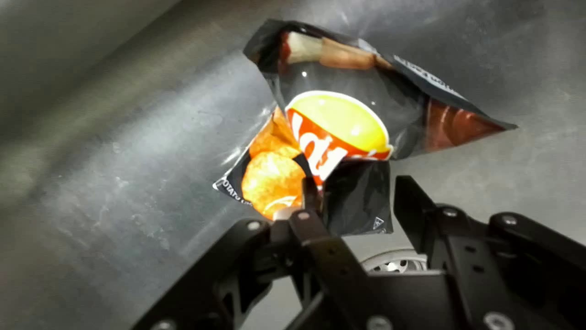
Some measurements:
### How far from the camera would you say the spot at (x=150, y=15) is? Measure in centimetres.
Looks like 19.0cm.

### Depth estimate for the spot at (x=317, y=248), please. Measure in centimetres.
Estimated at 9.9cm.

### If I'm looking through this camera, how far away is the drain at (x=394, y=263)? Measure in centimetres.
It's roughly 27.6cm from the lens.

